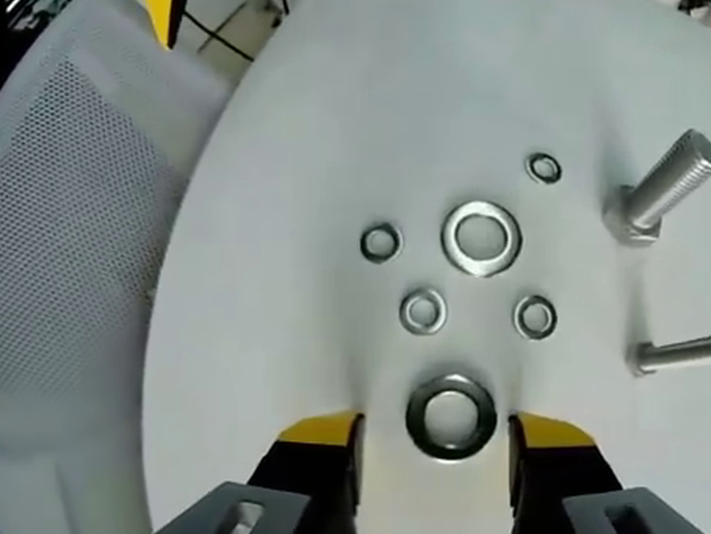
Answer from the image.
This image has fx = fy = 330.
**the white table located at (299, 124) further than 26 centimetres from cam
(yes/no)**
No.

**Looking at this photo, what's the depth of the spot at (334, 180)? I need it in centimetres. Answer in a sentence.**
The spot at (334, 180) sits 16.5 centimetres from the camera.

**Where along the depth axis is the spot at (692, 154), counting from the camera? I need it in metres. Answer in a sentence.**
In camera coordinates, the spot at (692, 154) has a depth of 0.064 metres.

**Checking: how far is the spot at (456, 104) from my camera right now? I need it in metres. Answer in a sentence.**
The distance between the lens and the spot at (456, 104) is 0.167 metres.

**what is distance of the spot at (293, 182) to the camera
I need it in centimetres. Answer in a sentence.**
Along the camera's viewing axis, the spot at (293, 182) is 17.1 centimetres out.

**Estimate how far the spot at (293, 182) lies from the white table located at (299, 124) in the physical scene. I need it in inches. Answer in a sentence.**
A string stretched from the white table located at (299, 124) to the spot at (293, 182) would measure 1.7 inches.

